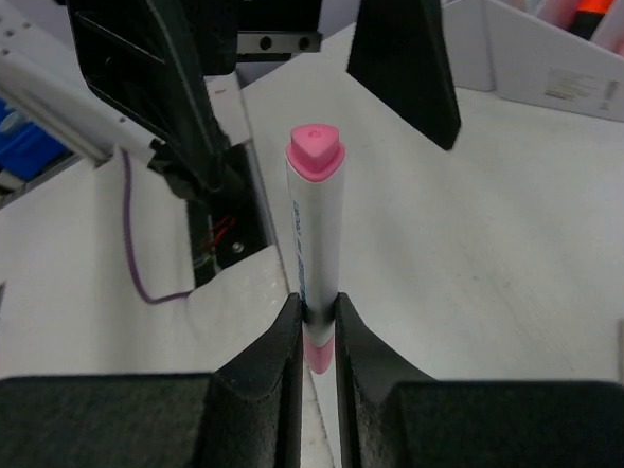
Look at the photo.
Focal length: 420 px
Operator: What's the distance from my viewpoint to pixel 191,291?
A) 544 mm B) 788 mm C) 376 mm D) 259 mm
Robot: A
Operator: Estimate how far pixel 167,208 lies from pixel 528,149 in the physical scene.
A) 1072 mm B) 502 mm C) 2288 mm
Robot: B
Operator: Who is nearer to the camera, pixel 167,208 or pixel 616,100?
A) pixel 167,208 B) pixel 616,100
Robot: B
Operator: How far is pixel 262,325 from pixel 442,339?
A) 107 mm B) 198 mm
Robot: B
